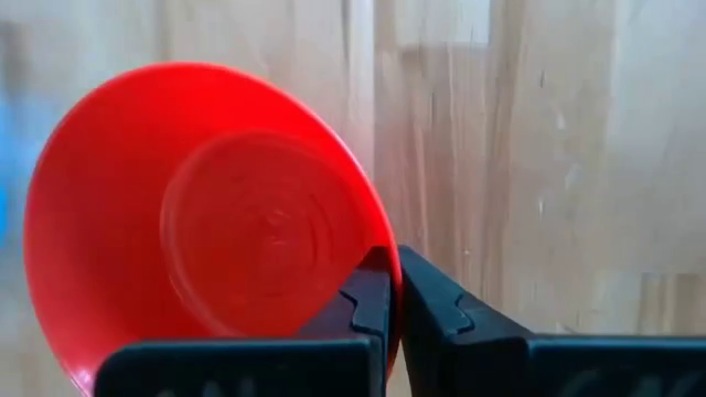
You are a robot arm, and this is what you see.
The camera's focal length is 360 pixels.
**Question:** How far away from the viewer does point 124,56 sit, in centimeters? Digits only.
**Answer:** 15.2

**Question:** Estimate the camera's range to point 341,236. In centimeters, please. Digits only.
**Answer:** 13.7

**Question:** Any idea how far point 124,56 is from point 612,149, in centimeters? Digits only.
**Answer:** 20.3

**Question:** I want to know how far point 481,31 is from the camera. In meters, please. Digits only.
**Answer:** 0.135

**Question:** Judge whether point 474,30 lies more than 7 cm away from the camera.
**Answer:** Yep.

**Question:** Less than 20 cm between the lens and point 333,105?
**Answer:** Yep.

